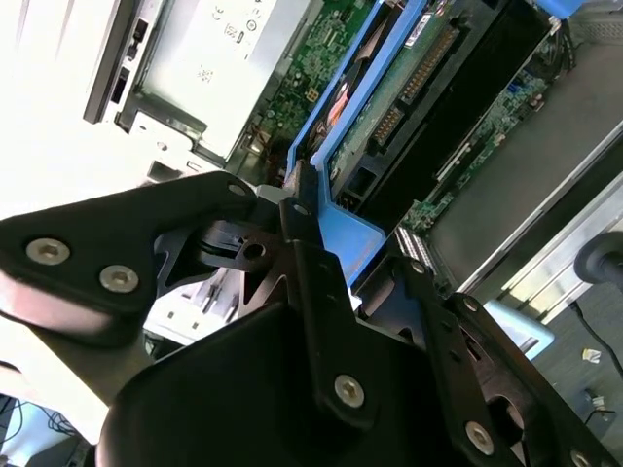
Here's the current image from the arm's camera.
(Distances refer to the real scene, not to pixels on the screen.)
Length of the straight line joining point [228, 176] and point [357, 123]? A rough figure will do.
About 6 centimeters, straight-line.
How far apart, point to point, are point [18, 192] and point [180, 99]? A rough figure will do.
Somewhere around 35 centimeters.
what is distance of point [350, 267] to the camera
A rough figure will do.
14 centimeters from the camera.
Is point [21, 115] at less than 33 centimeters from the camera? Return a boolean.
False
What's the spatial distance between point [21, 115] and point [350, 267]? A rough figure will do.
About 48 centimeters.
At what distance from the camera does point [90, 179] appear? A rough figure will do.
About 48 centimeters from the camera.
Point [228, 176] and point [357, 123]: which one is nearer to the camera?
Pretty sure it's point [228, 176].
